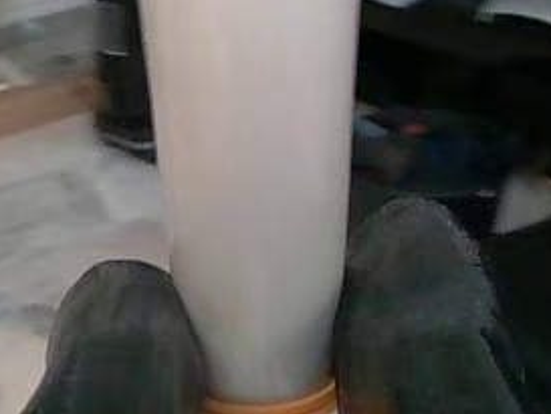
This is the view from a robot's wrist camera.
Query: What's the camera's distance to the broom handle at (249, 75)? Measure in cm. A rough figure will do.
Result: 8 centimeters
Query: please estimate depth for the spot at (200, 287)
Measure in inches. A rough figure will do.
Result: 4 inches
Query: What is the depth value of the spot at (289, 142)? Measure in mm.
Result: 87 millimeters
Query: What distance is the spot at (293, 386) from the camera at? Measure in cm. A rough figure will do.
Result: 10 centimeters
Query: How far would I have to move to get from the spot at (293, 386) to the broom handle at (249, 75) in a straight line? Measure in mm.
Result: 38 millimeters
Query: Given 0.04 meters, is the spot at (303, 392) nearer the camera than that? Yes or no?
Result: no
